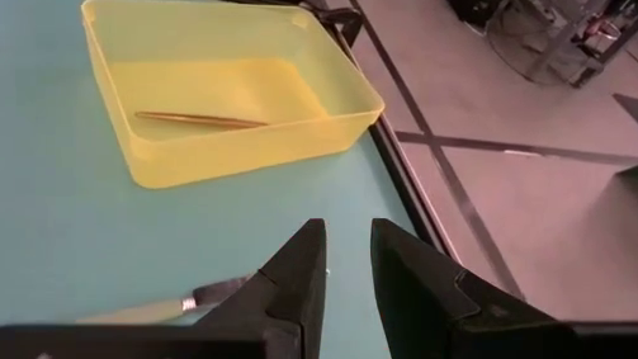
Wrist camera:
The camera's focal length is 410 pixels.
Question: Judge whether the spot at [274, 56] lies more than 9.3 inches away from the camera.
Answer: yes

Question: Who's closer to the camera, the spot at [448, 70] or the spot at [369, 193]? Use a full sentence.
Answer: Between the spot at [448, 70] and the spot at [369, 193], the one that comes first in depth is the spot at [369, 193].

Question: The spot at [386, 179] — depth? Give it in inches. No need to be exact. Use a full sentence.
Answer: Measured from the camera, the spot at [386, 179] is 18 inches away.

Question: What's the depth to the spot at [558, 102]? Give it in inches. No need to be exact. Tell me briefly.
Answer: The spot at [558, 102] is at a depth of 120 inches.

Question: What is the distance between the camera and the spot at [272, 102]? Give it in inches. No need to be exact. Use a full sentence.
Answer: From the lens, the spot at [272, 102] is about 19 inches away.

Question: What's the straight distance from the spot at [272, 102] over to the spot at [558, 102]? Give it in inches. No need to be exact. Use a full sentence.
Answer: The 3D distance between the spot at [272, 102] and the spot at [558, 102] comes to 126 inches.

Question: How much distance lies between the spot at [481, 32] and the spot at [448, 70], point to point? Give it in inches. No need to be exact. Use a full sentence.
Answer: A string stretched from the spot at [481, 32] to the spot at [448, 70] would measure 38 inches.

